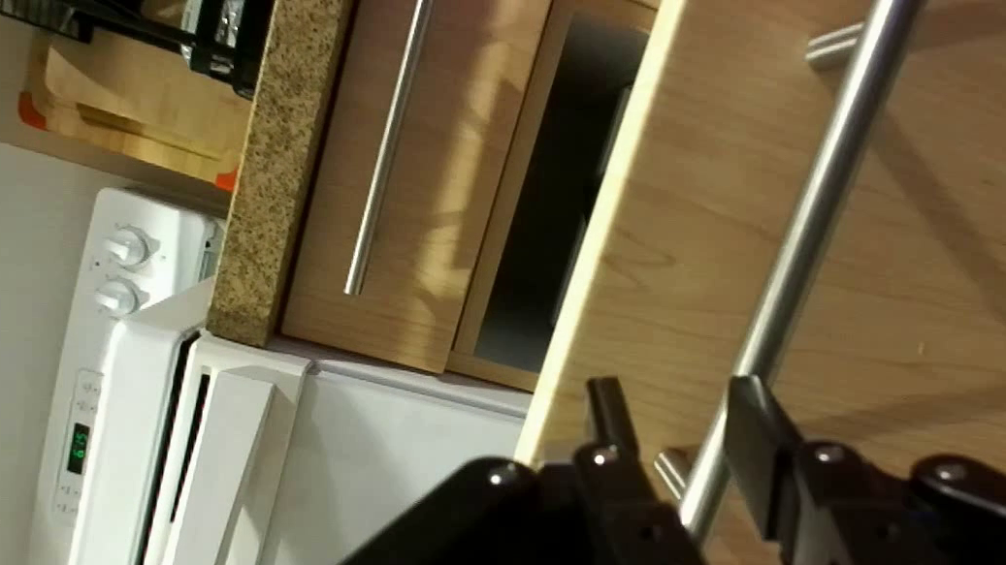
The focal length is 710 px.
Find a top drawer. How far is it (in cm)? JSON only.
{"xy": [391, 323], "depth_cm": 52.9}
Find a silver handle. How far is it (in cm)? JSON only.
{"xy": [412, 51], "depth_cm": 45.7}
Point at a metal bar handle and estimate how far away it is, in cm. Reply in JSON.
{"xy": [796, 265], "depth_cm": 18.0}
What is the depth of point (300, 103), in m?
0.454
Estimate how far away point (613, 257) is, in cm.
20.5
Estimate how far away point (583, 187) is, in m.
0.570
